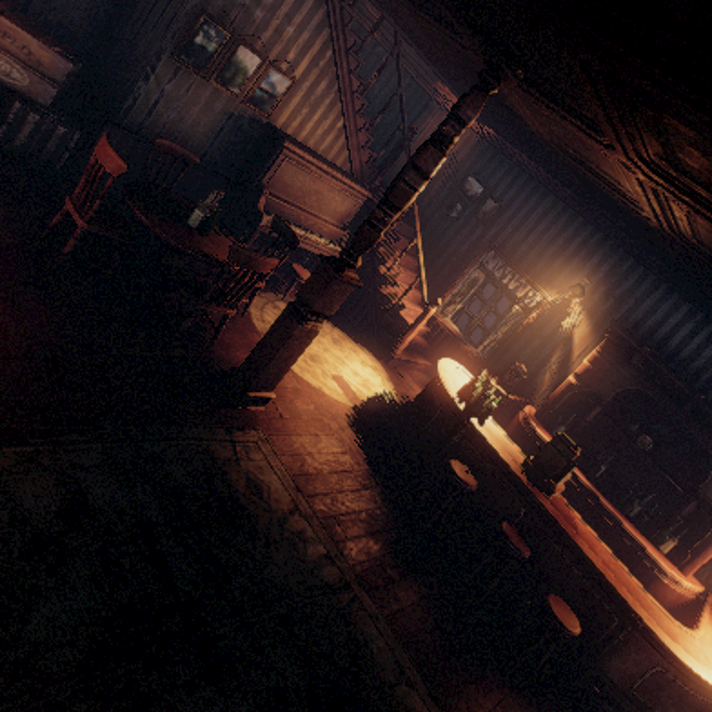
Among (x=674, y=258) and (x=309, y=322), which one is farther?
(x=674, y=258)

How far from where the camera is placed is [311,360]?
25.1 feet

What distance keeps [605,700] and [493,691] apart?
152 cm

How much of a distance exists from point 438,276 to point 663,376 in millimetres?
4377

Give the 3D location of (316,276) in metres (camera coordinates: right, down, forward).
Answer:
(-0.32, -0.73, 5.40)

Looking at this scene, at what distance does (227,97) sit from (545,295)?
5.46 m

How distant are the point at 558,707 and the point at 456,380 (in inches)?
147

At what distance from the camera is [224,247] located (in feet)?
21.2

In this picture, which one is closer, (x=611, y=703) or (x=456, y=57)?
(x=611, y=703)

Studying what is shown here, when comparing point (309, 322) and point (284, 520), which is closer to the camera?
point (284, 520)

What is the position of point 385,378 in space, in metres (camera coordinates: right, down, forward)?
(0.50, 0.33, 8.80)

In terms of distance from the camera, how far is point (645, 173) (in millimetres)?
4344

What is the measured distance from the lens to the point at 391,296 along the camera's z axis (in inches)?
381

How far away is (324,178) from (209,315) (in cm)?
299

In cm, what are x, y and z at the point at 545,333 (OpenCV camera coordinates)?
(313, -38, 914)

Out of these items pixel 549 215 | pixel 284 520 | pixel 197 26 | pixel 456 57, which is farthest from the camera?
pixel 549 215

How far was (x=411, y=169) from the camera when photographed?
195 inches

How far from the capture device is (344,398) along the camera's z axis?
736 cm

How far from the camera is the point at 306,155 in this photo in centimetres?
819

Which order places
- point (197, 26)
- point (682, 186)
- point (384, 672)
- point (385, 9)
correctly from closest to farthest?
1. point (682, 186)
2. point (384, 672)
3. point (197, 26)
4. point (385, 9)

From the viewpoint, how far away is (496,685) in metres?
4.89

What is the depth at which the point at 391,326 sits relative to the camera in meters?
9.59

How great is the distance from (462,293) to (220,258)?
514cm
